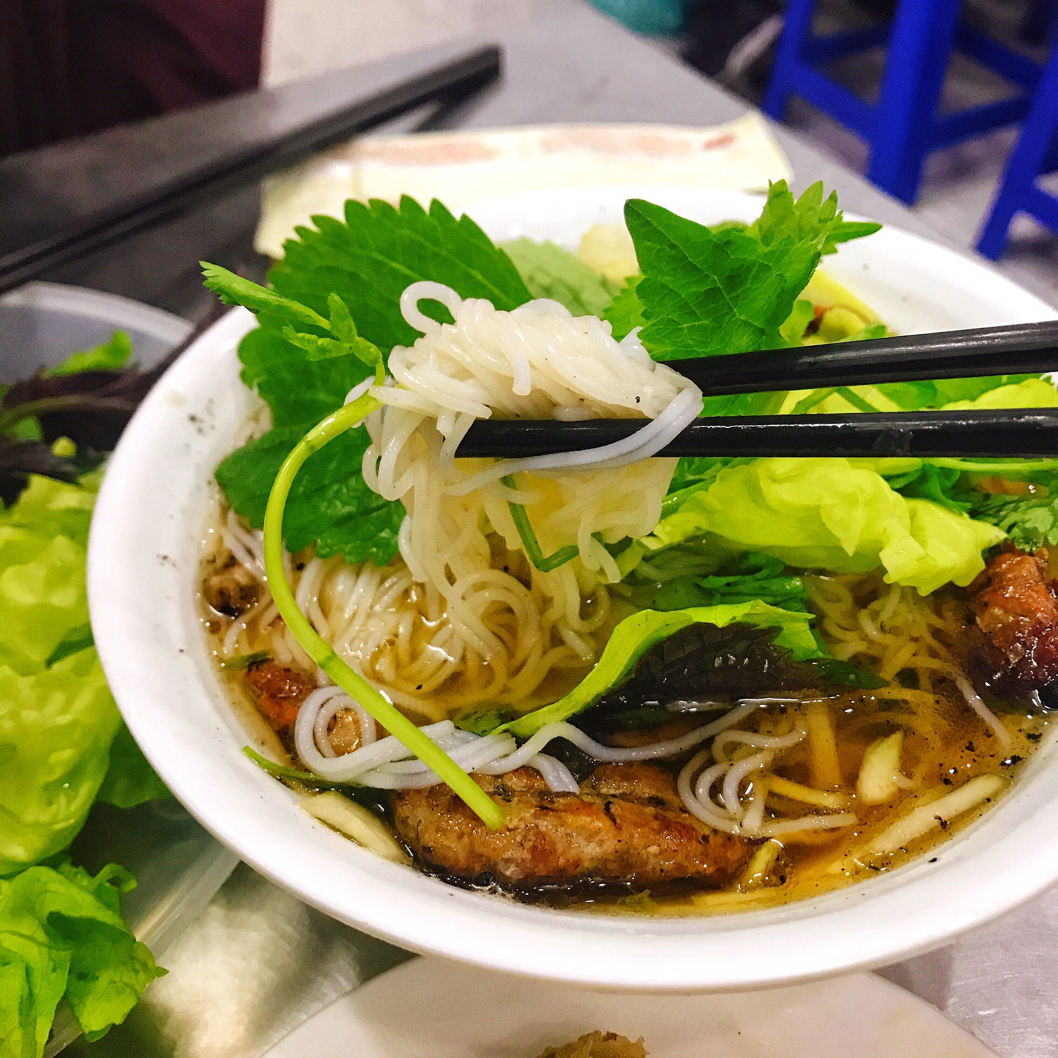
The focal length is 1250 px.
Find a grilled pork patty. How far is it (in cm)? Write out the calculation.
Position in the image: (570, 831)
Edge pixels: (396, 824), (748, 843)
Size in pixels = √((748 − 396)² + (843 − 824)²) = 353 px
Real size ≈ 6.0 cm
Depth = focal length × real size / size in pixels = 1250 × 6.0 / 353 = 21.2 cm
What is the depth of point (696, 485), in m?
0.231
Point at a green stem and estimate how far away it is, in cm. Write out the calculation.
Position in the image: (325, 648)
Edge pixels: (287, 457), (493, 829)
Size in pixels = √((493 − 287)² + (829 − 457)²) = 425 px
Real size ≈ 6.7 cm
Depth = focal length × real size / size in pixels = 1250 × 6.7 / 425 = 19.7 cm
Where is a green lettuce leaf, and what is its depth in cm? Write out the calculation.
Position in the image: (832, 522)
Edge pixels: (683, 502), (997, 541)
Size in pixels = √((997 − 683)² + (541 − 502)²) = 316 px
Real size ≈ 5.7 cm
Depth = focal length × real size / size in pixels = 1250 × 5.7 / 316 = 22.5 cm
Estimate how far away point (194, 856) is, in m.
0.240
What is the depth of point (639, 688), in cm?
22.4
